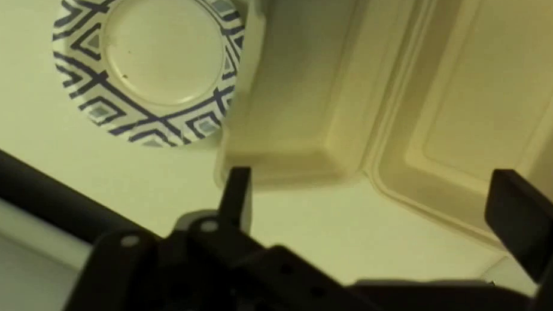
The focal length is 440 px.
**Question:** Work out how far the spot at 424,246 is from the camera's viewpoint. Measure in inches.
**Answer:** 18.5 inches.

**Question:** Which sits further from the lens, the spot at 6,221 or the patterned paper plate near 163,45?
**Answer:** Looks like the spot at 6,221.

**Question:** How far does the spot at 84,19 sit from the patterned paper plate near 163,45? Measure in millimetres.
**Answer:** Somewhere around 62 millimetres.

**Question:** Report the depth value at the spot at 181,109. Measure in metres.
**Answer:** About 0.381 metres.

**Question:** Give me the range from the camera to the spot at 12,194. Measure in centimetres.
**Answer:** The spot at 12,194 sits about 43.0 centimetres away.

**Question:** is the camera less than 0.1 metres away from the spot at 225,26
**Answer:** no

